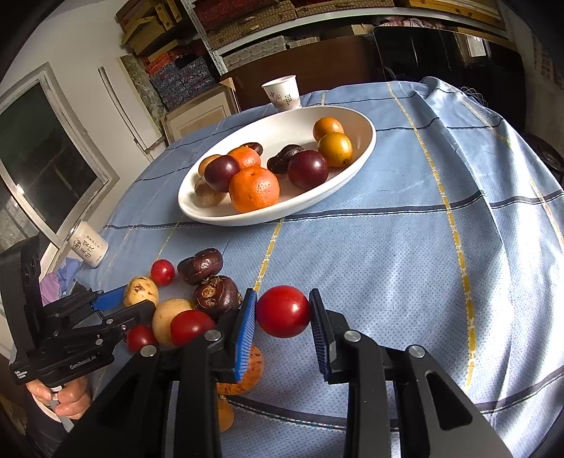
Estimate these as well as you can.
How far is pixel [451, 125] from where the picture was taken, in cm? ~21.9 centimetres
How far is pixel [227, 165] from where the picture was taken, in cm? ~20.3 centimetres
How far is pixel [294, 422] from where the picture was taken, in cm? ~9.6 centimetres
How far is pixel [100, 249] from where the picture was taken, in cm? ~31.5 centimetres
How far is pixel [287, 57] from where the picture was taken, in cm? ~88.3 centimetres
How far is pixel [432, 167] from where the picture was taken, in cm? ~18.3 centimetres
